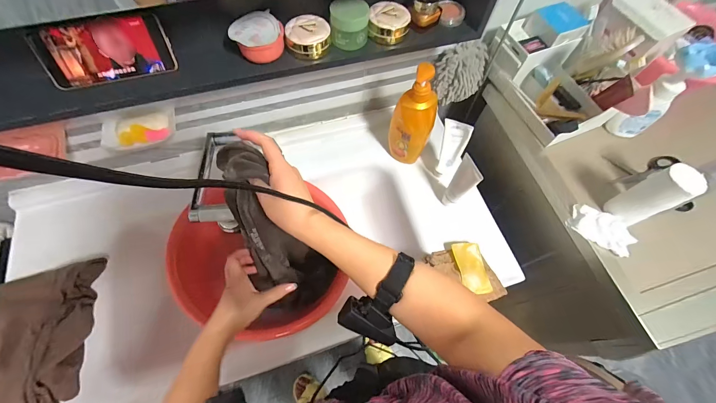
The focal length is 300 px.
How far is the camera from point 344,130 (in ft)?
2.658

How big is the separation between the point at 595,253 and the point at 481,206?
0.230 meters

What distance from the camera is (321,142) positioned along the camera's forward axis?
2.726 feet

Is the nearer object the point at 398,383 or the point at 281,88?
the point at 398,383

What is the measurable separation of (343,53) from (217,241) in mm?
489

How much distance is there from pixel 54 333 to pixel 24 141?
357 millimetres

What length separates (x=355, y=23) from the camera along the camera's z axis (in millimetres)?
476

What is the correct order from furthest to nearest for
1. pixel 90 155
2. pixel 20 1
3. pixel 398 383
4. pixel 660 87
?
pixel 20 1
pixel 90 155
pixel 660 87
pixel 398 383

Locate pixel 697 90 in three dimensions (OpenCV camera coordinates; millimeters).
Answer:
(788, -258, 704)

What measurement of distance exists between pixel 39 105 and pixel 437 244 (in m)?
0.771

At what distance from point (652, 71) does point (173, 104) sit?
0.975 metres

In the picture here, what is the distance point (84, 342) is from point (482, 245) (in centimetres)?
82.1

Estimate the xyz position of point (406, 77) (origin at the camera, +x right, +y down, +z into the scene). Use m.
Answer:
(0.107, -0.271, 0.665)

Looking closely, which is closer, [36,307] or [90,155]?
[36,307]

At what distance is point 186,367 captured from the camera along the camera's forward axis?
0.358 metres

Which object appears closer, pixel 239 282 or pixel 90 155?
pixel 239 282

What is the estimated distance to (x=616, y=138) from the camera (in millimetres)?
610

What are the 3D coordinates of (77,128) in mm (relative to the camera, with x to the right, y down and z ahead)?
(-546, -142, 590)

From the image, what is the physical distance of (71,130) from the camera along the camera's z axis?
584 millimetres

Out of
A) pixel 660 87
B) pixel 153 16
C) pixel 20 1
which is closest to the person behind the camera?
pixel 153 16

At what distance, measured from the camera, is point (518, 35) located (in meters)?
0.645

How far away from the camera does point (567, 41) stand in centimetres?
58.2

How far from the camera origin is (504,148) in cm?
69.7
